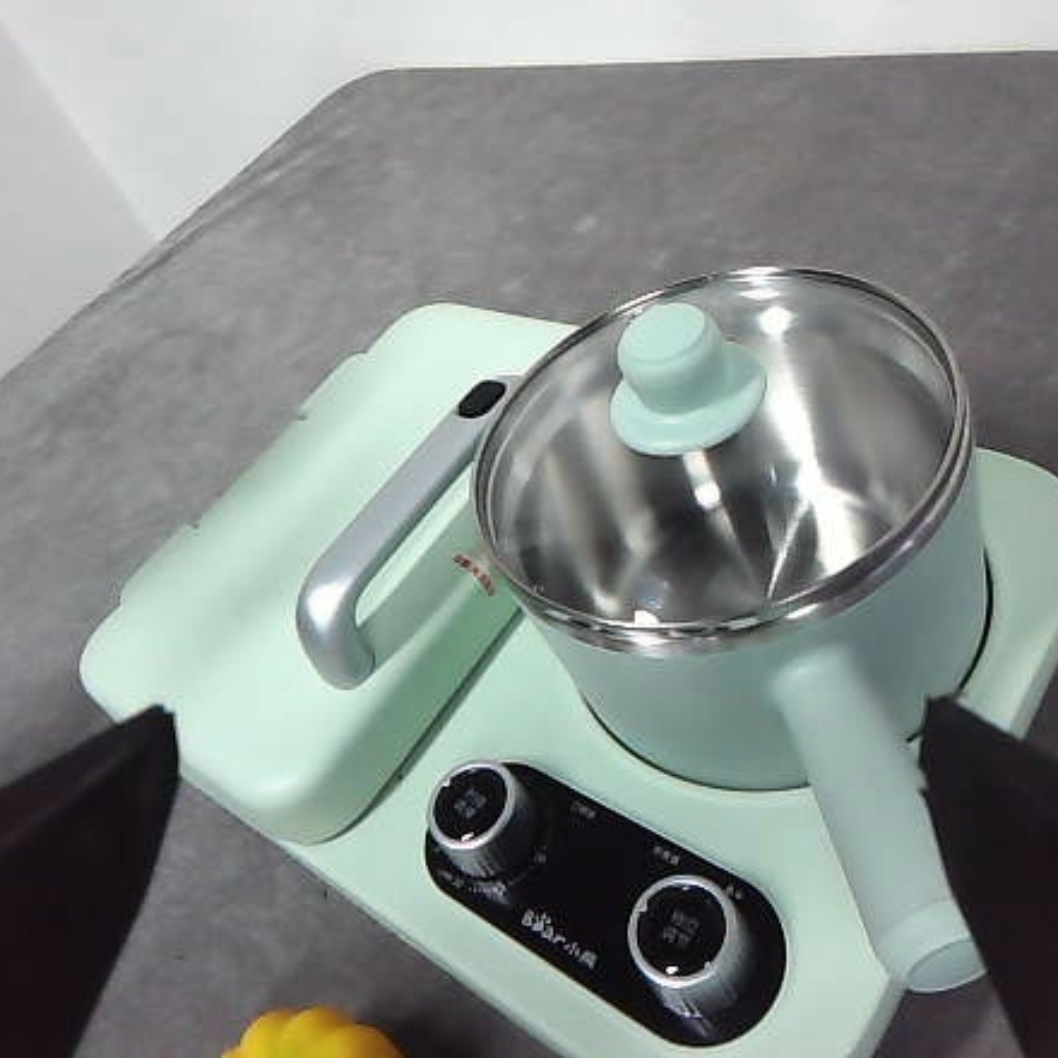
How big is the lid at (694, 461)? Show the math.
True size ≈ 15.6 cm
Edges: (477, 512), (966, 398)
Size in the image = sqrt((966 - 477)^2 + (512 - 398)^2) = 502 px
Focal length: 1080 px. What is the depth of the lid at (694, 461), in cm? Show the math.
Distance = focal length * true size / size in the image = 1080 * 15.6 / 502 = 33.6 cm
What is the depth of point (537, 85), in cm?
94.0
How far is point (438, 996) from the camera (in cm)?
40.4
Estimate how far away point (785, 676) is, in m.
0.304
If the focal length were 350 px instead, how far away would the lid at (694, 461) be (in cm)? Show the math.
Distance = focal length * true size / size in the image = 350 * 15.6 / 502 = 10.9 cm
